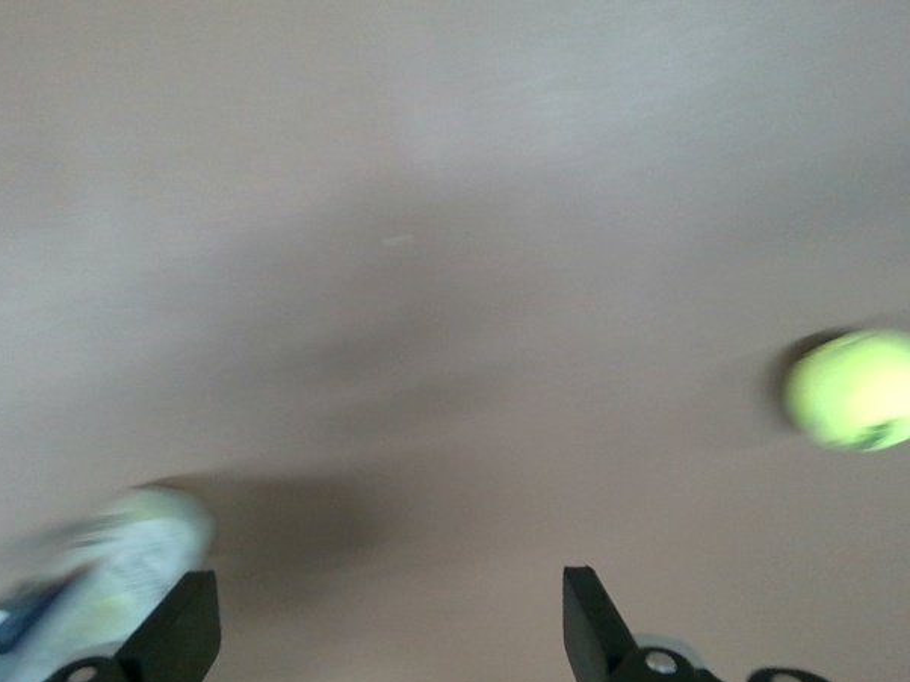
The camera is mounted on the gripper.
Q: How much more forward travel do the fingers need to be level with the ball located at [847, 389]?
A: approximately 15.1 cm
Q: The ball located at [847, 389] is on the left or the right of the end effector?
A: right
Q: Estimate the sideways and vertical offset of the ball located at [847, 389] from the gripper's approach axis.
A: right 23.7 cm, up 2.9 cm
